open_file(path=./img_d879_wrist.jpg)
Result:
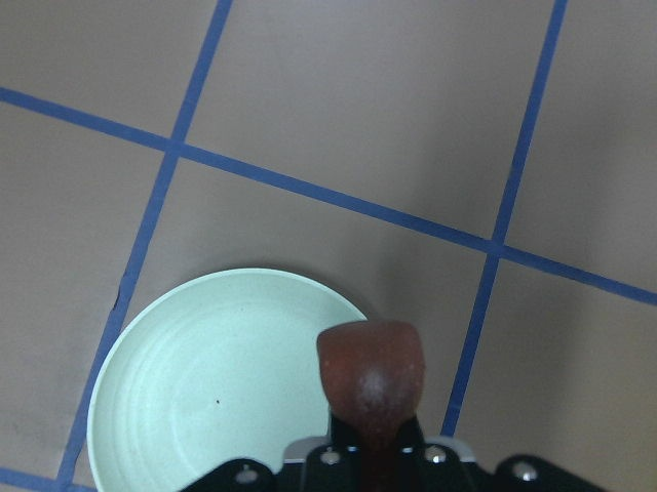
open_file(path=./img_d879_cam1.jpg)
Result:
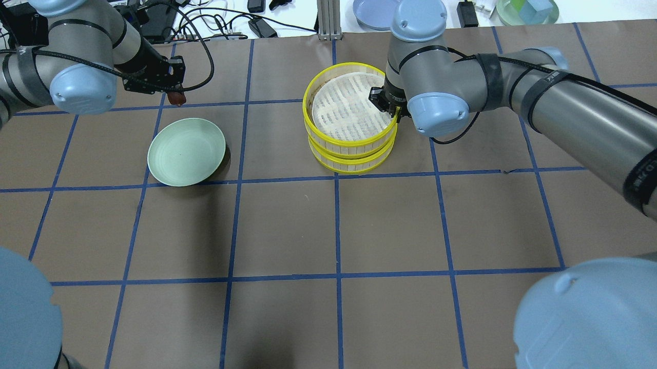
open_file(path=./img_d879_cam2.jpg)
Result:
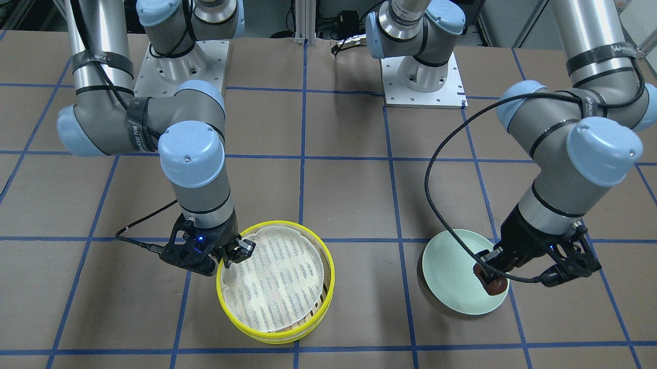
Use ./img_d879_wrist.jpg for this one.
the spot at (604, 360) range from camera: 35.0 centimeters
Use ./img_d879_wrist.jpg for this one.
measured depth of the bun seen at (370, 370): 15.1 centimeters
